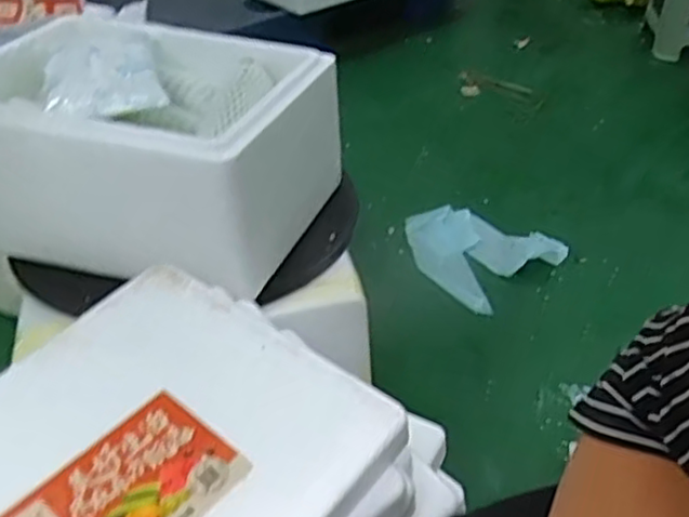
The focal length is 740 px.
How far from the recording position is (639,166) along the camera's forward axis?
1455 mm

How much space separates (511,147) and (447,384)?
0.836 m

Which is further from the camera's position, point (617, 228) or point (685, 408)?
point (617, 228)

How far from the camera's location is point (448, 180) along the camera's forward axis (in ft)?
4.658

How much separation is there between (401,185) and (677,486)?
45.75 inches

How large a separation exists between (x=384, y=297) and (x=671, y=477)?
0.867m

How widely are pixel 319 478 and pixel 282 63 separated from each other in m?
0.519

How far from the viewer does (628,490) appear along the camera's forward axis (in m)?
0.305

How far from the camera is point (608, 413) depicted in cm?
32.9

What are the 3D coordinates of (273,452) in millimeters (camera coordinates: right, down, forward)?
(-44, 129, 507)

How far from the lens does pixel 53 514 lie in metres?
0.489

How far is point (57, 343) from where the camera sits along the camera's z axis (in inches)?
23.13

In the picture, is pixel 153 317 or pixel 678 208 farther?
pixel 678 208

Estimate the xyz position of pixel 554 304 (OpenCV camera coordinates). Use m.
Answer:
(0.337, 0.074, 1.142)

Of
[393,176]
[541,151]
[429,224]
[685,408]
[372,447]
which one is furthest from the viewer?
[541,151]

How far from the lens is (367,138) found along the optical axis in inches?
59.33

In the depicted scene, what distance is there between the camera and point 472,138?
5.522 ft

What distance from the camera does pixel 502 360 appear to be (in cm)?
106.2

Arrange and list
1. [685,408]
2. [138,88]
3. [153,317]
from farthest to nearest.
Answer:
[138,88] → [153,317] → [685,408]

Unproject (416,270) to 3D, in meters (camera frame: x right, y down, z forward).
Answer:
(0.123, 0.021, 1.216)

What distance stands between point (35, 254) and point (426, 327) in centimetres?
53.2

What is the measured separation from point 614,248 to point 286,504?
40.35 inches
